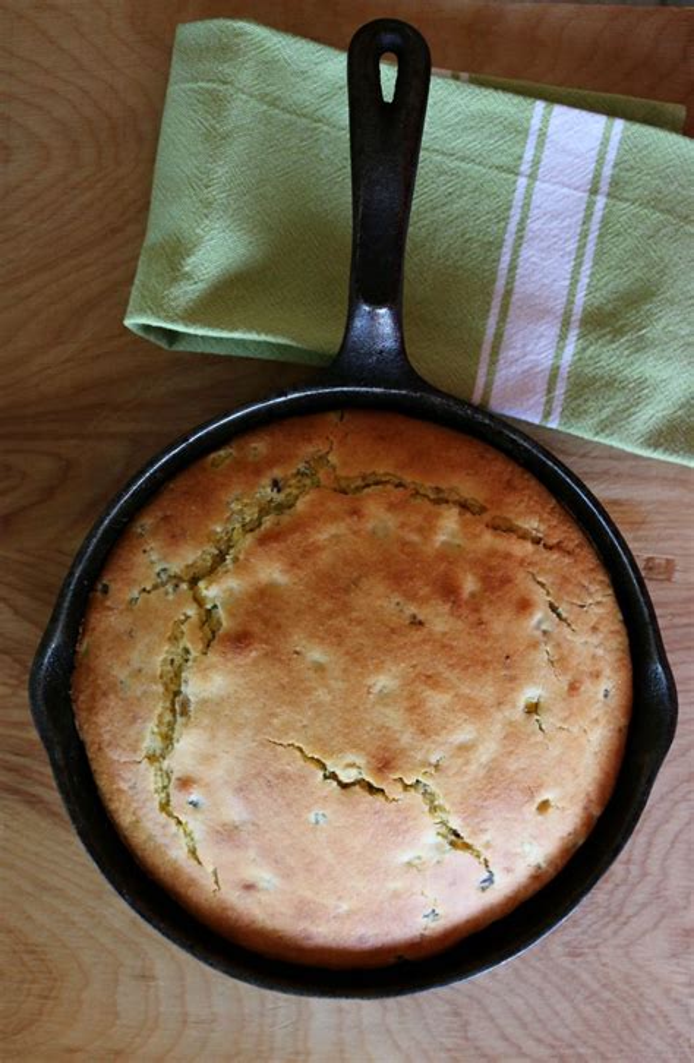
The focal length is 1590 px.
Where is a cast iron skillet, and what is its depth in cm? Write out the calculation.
Location: (404, 393)
Opposite edges: (346, 993), (390, 27)
Span in the image = √((390 - 346)² + (993 - 27)²) = 967 px
Physical span ≈ 39.5 cm
Distance from the camera = focal length · physical span / span in the image = 1590 · 39.5 / 967 = 64.9 cm
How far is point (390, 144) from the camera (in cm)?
62.9
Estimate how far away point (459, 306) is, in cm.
70.9
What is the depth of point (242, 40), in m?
0.692
